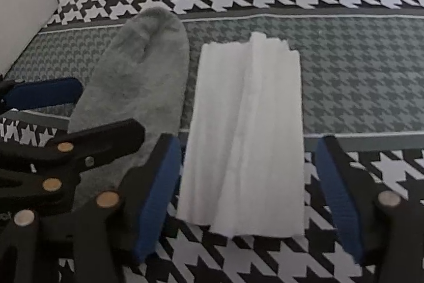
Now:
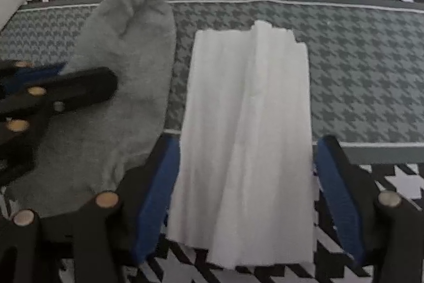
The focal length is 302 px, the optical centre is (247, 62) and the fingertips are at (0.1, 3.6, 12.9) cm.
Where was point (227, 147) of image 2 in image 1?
[228, 139]
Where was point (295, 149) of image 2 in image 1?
[287, 139]
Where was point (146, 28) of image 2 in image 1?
[162, 46]
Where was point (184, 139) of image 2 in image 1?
[192, 135]
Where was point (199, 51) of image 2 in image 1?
[204, 62]
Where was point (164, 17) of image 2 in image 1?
[178, 34]
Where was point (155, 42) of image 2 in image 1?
[170, 57]
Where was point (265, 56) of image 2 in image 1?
[260, 62]
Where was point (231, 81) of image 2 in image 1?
[231, 85]
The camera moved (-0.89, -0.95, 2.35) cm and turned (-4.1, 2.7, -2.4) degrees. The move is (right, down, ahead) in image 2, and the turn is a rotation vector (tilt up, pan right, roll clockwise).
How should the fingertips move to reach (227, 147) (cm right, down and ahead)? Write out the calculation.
In image 1: (228, 139)
Lens distortion: small
Without the rotation = (228, 139) rotated by (4.1, -2.7, 2.4) degrees = (211, 115)
Parallax in y = 115 − 147 = -32 px
Pixels from centre = 115 − 62 = 53 px
Depth = (focal length × move down − pixels from centre × move ahead) ÷ parallax = (302 × (-0.95) − 53 × 2.35) ÷ (-32) = (-286.9 − 124.55) ÷ (-32) = -411.45 ÷ (-32) = 12.9 cm
Right of the camera = (x − centre x) × depth ÷ focal length = (227 − 247) × 12.9 ÷ 302 = -0.9 cm
Down from the camera = (y − centre y) × depth ÷ focal length = (147 − 62) × 12.9 ÷ 302 = 3.6 cm
From the fingertips = (right, down, depth) − fingertips = (-0.9, 3.6, 12.9) − (0.1, 3.6, 12.9) = (-1.0, 0.0, 0.0) cm
Would the fingertips close on that exact spot? yes
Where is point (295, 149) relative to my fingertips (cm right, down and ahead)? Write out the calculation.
In image 1: (287, 139)
Lens distortion: small
Without the rotation = (287, 139) rotated by (4.1, -2.7, 2.4) degrees = (269, 117)
Parallax in y = 117 − 149 = -32 px
Pixels from centre = 117 − 62 = 55 px
Depth = (focal length × move down − pixels from centre × move ahead) ÷ parallax = (302 × (-0.95) − 55 × 2.35) ÷ (-32) = (-286.9 − 129.25) ÷ (-32) = -416.15 ÷ (-32) = 13.0 cm
Right of the camera ≈ 2.2 cm
Down from the camera ≈ 3.9 cm
From the fingertips = (right, down, depth) − fingertips = (2.2, 3.9, 13.0) − (0.1, 3.6, 12.9) = (2.1, 0.3, 0.1) cm
Would the fingertips close on that exact spot? maybe
